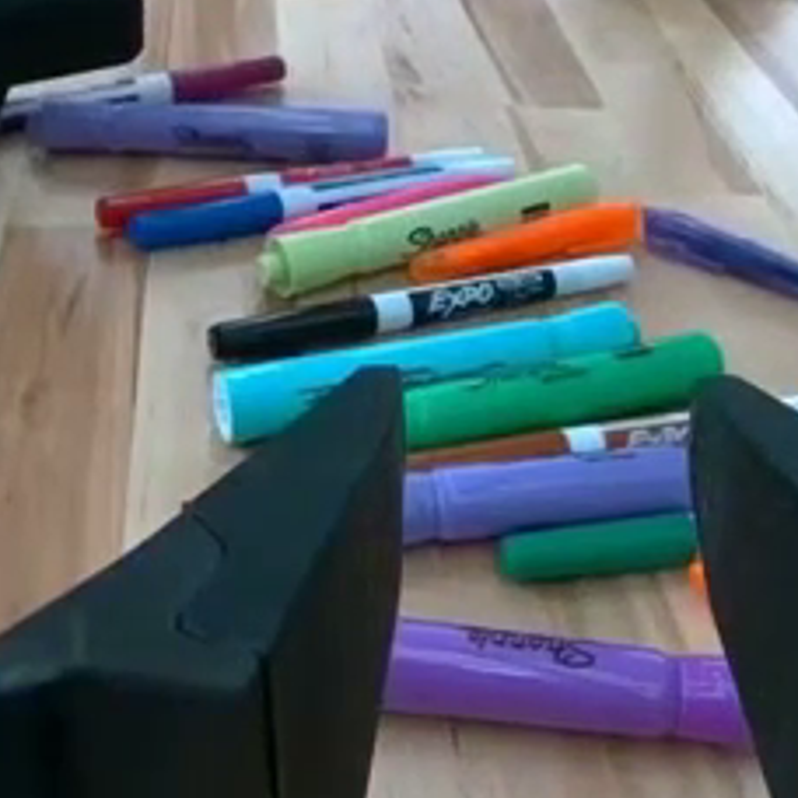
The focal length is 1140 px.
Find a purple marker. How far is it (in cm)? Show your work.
Pixel: (470, 673)
Edge pixels: (564, 730), (573, 640)
Apparent size = √((573 − 564)² + (730 − 640)²) = 90 px
Real size ≈ 1.8 cm
Depth = focal length × real size ÷ apparent size = 1140 × 1.8 ÷ 90 = 22.8 cm
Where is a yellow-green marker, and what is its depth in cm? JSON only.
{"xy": [323, 257], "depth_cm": 34.6}
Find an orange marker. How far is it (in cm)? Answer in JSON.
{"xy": [593, 229], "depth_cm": 38.3}
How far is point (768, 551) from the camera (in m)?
0.087
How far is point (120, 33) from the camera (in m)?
0.369
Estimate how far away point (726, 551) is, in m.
0.095
